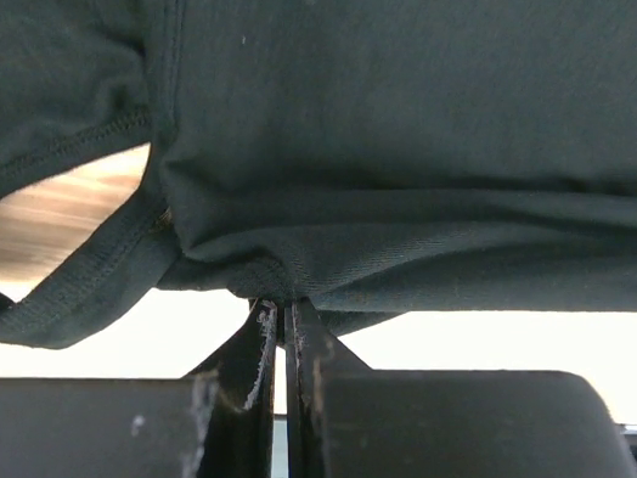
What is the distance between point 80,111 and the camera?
15.5 cm

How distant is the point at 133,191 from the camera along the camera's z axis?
0.19 metres

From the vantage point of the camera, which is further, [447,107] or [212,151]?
[447,107]

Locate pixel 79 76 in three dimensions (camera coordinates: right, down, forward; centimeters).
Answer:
(-7.8, -5.4, 15.2)

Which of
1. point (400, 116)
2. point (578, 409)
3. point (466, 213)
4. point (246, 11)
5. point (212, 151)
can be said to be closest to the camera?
point (578, 409)

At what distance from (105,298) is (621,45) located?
232 mm

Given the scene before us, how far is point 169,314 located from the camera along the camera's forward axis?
23.0 centimetres

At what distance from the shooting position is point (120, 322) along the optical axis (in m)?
0.23

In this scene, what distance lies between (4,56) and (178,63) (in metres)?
0.05

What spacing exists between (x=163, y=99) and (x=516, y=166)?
0.519ft

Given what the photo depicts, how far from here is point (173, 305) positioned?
0.23 meters

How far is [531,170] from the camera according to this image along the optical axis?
0.23 metres

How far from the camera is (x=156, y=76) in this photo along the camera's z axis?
0.15m

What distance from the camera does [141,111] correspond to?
0.16 m

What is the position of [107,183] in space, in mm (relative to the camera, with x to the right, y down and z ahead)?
(-82, -22, 182)

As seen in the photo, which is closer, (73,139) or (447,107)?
(73,139)

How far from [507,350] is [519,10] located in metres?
0.22

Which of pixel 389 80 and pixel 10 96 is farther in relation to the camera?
pixel 389 80

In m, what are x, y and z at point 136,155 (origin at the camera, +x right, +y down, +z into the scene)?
(-0.069, -0.032, 0.178)

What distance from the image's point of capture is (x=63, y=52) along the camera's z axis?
14.7cm

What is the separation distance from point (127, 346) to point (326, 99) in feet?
0.51

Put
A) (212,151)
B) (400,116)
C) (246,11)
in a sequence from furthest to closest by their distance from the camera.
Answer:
1. (400,116)
2. (212,151)
3. (246,11)

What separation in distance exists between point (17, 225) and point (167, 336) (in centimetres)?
8.9
